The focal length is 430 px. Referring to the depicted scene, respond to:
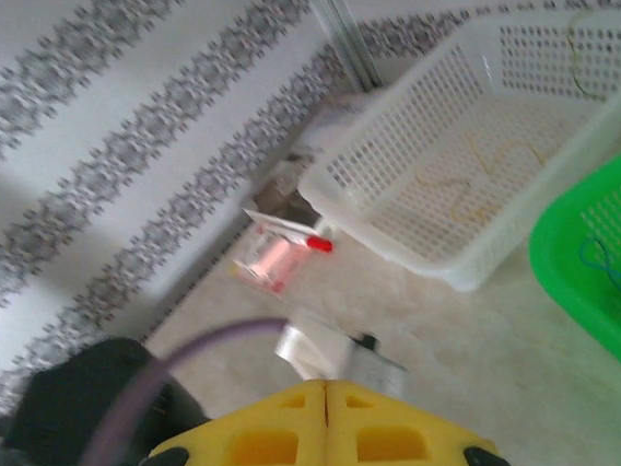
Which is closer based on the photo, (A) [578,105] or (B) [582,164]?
(B) [582,164]

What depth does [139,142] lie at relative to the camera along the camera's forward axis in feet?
2.118

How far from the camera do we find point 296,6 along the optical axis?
728 mm

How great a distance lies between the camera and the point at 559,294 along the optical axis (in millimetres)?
294

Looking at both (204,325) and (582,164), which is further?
(204,325)

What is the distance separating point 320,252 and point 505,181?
0.250 metres

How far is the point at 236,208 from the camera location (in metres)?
0.776

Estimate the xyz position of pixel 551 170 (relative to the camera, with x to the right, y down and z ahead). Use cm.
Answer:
(20.0, -5.2, 35.0)

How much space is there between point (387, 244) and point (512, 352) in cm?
14.8

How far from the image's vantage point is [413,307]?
18.16 inches

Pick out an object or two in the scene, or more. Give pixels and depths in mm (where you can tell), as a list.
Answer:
- blue strand [618,281]
- green basket [610,246]: 354 mm

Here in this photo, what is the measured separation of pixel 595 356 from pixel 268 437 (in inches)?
14.55

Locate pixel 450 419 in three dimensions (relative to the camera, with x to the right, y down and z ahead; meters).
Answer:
(0.123, 0.163, 0.370)

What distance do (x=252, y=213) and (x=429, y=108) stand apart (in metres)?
0.303

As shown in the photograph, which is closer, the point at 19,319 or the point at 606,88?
the point at 606,88

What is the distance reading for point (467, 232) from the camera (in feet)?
1.562

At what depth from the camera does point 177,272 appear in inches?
29.29

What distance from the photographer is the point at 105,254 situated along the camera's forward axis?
664 mm
